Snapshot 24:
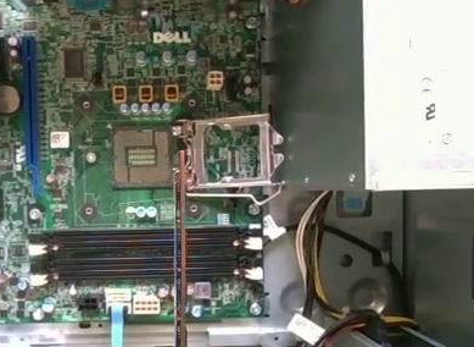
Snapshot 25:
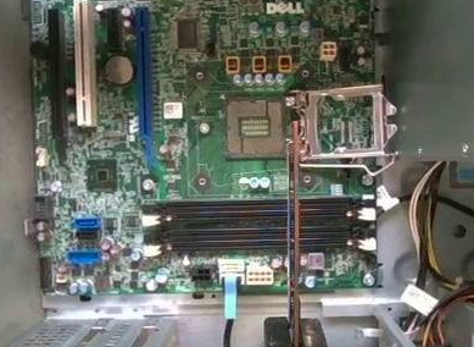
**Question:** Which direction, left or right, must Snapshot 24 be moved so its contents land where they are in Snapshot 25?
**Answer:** right

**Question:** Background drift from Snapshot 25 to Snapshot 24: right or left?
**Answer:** left

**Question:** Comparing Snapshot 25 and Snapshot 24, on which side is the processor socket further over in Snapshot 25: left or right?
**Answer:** right

